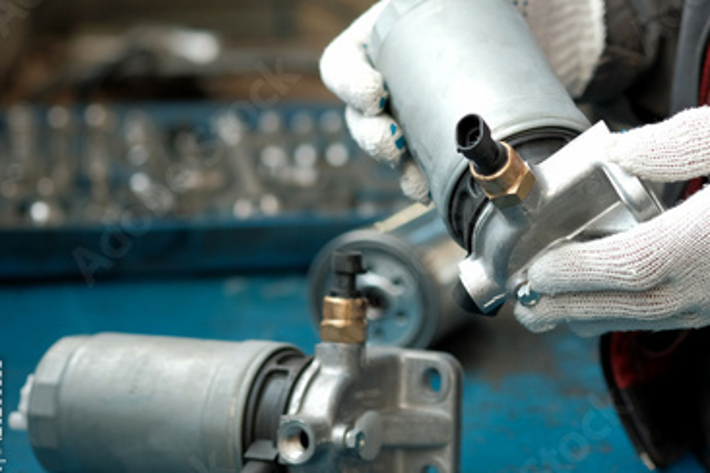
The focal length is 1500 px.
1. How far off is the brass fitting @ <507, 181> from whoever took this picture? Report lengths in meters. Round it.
Relative to the camera, the brass fitting @ <507, 181> sits at a depth of 0.71 m.
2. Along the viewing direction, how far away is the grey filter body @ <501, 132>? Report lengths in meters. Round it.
The distance between the lens and the grey filter body @ <501, 132> is 0.77 m.
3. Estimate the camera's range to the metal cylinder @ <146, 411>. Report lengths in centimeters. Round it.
Measured from the camera, the metal cylinder @ <146, 411> is 85 cm away.
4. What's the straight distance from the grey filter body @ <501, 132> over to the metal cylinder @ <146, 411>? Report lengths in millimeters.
The vector from the grey filter body @ <501, 132> to the metal cylinder @ <146, 411> has a length of 260 mm.
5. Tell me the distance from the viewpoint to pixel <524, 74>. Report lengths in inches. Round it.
In this image, the depth of pixel <524, 74> is roughly 31 in.
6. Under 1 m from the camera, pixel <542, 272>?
yes
